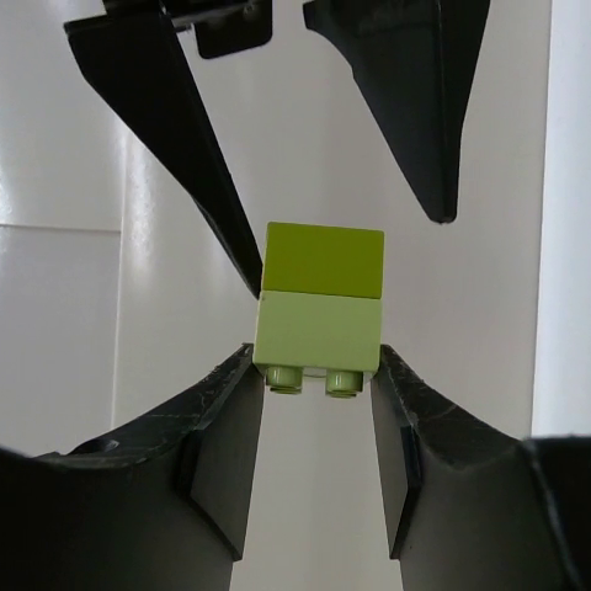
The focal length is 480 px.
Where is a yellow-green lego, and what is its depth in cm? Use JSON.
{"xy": [319, 313], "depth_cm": 12.2}
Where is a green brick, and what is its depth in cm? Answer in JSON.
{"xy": [310, 259], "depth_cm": 12.6}
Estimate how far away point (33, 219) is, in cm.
62.0
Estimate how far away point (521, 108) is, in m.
0.602
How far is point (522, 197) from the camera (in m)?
0.601
